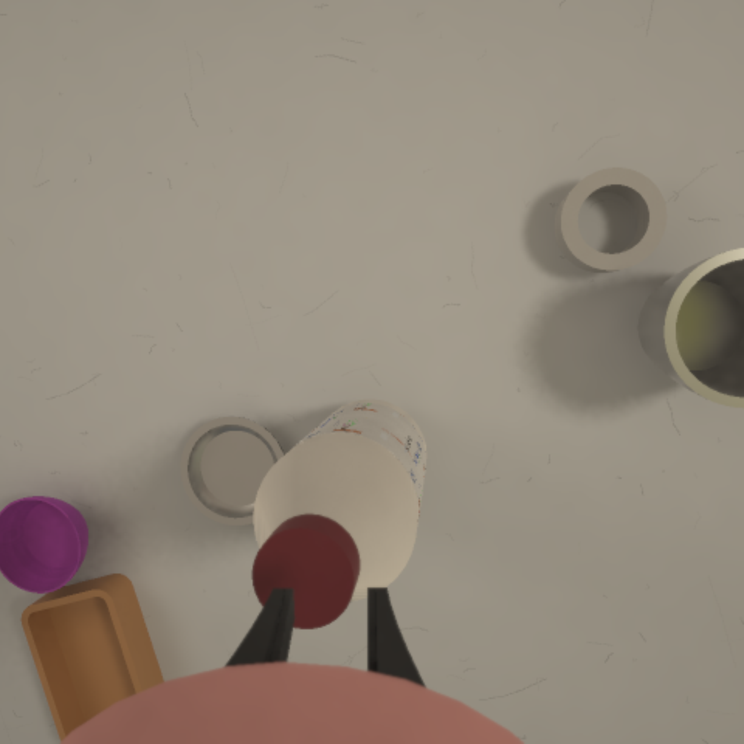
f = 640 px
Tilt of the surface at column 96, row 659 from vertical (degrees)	90
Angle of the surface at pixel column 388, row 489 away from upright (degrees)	28
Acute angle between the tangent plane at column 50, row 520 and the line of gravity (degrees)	90
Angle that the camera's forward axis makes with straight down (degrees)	8
